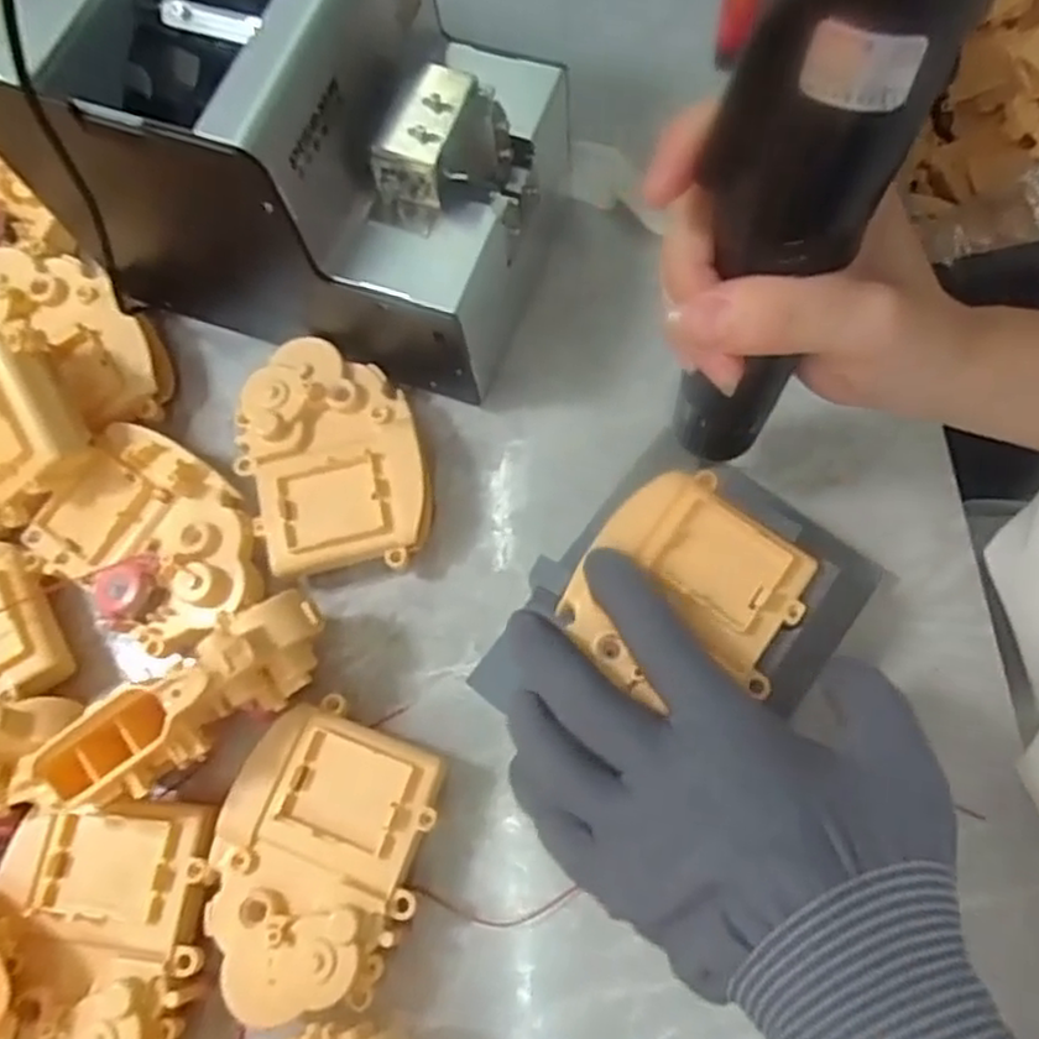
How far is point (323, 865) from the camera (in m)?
0.285
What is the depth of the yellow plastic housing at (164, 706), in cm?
29.3
